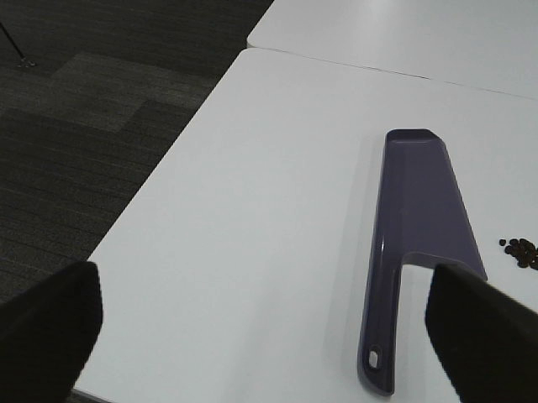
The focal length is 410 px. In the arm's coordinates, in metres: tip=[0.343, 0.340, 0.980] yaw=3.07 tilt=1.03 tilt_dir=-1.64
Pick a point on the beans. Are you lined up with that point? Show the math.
Beans: at (521, 250)
Going straight down, the gripper lands: below the image
Offset right in the image: about 0.272 m
Offset up in the image: about 0.166 m
Image right, in the arm's axes = (cos(yaw), sin(yaw)) = (cos(3.07), sin(3.07)) = (-0.997, 0.072)
Image up, in the arm's axes = (-sin(yaw), cos(yaw)) = (-0.072, -0.997)
Move = offset right * image right + offset up * image up = 0.272 * (-0.997, 0.072) + 0.166 * (-0.072, -0.997) = (-0.283, -0.146) m
New position = tip + move = (0.343, 0.340) + (-0.283, -0.146) = (0.060, 0.194) m
Length of the move = sqrt((-0.283)^2 + (-0.146)^2) = 0.318 m
Lined up (within 0.02 m)? 0.318 >= 0.02, so no
